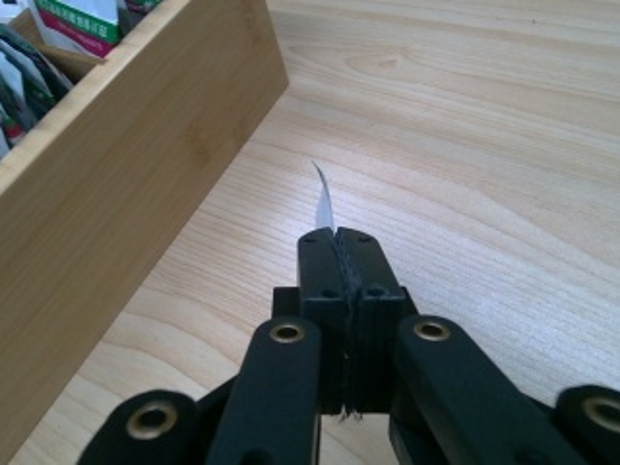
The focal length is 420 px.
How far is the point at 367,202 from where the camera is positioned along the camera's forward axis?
18.6 cm

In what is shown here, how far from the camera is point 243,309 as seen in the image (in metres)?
0.170

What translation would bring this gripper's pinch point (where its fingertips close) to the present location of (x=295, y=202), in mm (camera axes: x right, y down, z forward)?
(-13, -20, 80)

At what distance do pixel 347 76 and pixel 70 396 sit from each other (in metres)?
0.201

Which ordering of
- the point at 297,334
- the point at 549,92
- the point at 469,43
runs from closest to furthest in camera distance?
1. the point at 297,334
2. the point at 549,92
3. the point at 469,43

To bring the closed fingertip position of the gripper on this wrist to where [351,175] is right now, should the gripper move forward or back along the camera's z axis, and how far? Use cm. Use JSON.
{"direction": "forward", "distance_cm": 8.2}

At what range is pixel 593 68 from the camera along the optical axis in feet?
0.653

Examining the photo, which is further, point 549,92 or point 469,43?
point 469,43

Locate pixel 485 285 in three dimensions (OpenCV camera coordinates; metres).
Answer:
(0.065, 0.020, 0.157)

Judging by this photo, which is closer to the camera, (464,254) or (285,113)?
(464,254)

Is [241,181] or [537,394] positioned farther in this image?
[241,181]

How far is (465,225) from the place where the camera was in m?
0.171

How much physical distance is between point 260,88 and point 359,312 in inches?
6.48

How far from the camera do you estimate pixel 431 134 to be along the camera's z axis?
0.198 meters

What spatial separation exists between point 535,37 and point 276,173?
0.150m

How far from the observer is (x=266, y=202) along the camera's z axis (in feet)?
0.644

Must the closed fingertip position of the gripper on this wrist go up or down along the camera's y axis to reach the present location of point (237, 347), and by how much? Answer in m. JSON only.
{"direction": "down", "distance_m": 0.038}

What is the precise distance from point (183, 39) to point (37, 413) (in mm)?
155

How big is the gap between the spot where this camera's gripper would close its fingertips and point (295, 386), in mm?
57

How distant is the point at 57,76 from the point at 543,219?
18.4 cm

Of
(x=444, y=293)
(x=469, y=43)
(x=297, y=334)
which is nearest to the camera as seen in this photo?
(x=297, y=334)

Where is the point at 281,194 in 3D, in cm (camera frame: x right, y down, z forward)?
(-1.3, -1.8, 19.7)

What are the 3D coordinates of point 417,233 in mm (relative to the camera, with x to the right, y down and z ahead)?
(44, 0, 173)

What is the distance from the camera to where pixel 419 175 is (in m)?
0.187

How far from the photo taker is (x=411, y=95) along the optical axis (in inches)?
8.37

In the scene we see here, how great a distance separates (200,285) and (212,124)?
73 mm

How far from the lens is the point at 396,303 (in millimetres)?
79
